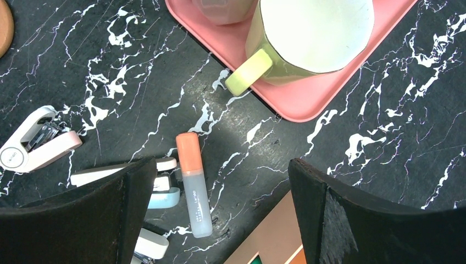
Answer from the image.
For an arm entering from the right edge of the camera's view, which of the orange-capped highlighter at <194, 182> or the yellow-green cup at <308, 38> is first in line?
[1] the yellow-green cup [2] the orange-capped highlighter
1
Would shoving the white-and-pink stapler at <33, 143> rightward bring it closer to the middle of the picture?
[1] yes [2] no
1
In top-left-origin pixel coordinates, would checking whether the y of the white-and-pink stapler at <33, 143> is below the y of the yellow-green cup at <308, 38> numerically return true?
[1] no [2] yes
1
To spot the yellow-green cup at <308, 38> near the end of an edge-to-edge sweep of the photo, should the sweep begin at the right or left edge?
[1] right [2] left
2
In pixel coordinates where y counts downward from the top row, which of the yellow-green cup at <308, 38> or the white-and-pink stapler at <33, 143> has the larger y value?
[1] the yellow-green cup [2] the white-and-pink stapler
2
